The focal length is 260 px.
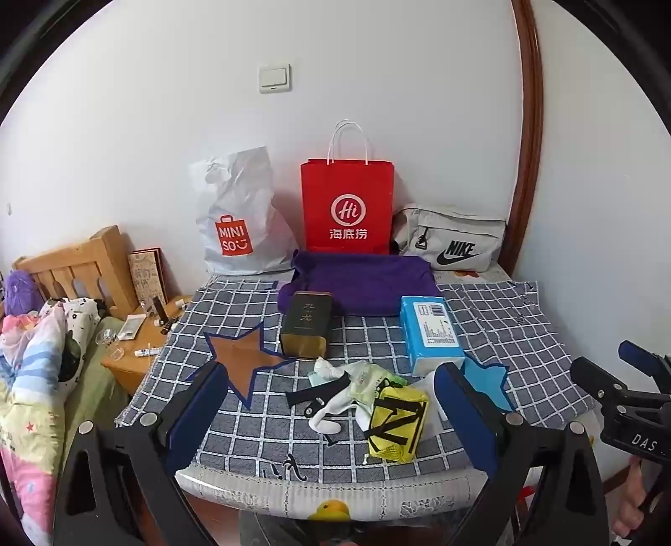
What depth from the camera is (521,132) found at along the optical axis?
0.565 metres

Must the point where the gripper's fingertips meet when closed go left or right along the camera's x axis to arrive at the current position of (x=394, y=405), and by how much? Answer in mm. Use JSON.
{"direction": "right", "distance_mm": 86}

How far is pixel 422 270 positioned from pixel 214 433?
22.90 inches

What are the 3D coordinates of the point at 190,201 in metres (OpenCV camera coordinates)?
(-0.456, -0.291, 0.707)

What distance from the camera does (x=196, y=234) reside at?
0.772 meters

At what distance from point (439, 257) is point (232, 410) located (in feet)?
2.039

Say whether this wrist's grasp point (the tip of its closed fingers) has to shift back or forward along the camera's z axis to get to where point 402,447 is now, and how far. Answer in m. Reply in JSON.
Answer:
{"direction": "forward", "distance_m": 0.164}

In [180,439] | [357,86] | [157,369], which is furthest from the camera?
[357,86]

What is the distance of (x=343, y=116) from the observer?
1.933 feet

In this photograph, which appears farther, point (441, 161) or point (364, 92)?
point (441, 161)

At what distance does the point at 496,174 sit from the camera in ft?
2.189

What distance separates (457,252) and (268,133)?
0.626 m

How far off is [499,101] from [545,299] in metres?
0.657

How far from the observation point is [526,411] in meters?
0.320

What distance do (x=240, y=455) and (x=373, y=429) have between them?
0.189m

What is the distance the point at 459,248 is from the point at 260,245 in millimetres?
530

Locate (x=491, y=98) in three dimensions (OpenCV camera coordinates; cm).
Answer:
(50.3, -60.6, 51.8)

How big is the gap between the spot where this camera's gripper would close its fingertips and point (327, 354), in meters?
0.330

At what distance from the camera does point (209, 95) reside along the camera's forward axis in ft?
1.703

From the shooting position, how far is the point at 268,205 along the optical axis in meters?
0.548

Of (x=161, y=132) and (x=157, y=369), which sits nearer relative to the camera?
(x=157, y=369)

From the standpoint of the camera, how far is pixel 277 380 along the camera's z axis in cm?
40.3

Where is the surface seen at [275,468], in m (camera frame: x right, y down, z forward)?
(-0.074, 0.232, 0.278)

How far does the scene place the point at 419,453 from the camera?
0.978 ft

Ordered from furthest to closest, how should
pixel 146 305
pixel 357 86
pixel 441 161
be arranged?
pixel 146 305
pixel 441 161
pixel 357 86

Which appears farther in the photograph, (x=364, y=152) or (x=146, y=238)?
(x=146, y=238)

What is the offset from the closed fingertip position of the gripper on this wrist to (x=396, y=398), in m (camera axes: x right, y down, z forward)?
(0.089, 0.110, 0.192)
